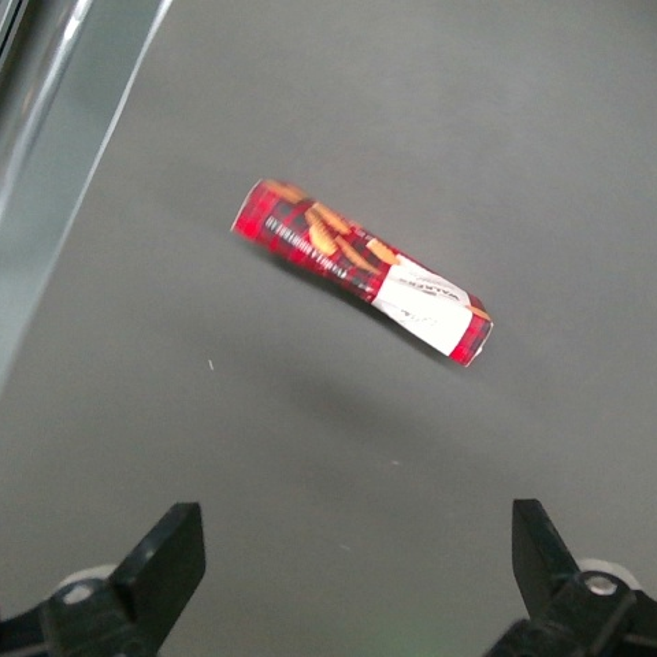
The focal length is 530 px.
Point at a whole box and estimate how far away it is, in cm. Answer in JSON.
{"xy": [362, 270], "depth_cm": 40.9}
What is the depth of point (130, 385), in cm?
54.1
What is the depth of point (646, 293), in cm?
50.6
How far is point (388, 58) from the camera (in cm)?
46.7
